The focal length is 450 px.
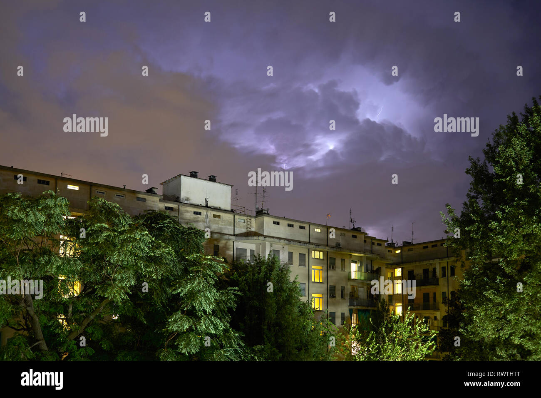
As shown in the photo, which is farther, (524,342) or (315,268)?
(315,268)

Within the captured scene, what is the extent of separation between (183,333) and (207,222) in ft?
74.0

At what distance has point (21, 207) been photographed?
1977 centimetres

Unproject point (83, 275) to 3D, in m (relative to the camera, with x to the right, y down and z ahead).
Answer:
(-9.48, 3.88, 23.05)

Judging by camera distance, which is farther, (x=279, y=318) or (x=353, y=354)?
(x=353, y=354)

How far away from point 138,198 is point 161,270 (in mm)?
18679

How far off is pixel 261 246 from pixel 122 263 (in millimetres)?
26777

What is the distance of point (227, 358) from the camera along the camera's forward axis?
2550cm

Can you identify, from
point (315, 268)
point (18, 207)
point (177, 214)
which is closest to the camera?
point (18, 207)

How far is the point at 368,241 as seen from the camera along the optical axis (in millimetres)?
61812

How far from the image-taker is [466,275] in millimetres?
27172

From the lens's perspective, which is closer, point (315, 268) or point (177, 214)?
point (177, 214)

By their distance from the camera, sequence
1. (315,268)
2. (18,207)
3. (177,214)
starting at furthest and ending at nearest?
1. (315,268)
2. (177,214)
3. (18,207)

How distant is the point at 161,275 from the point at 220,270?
376cm

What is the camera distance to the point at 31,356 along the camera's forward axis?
1959cm

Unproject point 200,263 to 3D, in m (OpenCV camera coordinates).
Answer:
(-4.17, 3.84, 27.12)

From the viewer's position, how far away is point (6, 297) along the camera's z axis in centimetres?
2036

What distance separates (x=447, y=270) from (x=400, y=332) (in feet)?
110

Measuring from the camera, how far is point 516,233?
24.4m

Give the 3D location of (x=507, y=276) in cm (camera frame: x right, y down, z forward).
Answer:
(1371, 449, 2625)

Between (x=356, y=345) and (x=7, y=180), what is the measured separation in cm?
3682

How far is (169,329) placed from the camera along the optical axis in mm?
23516

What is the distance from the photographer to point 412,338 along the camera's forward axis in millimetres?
31797
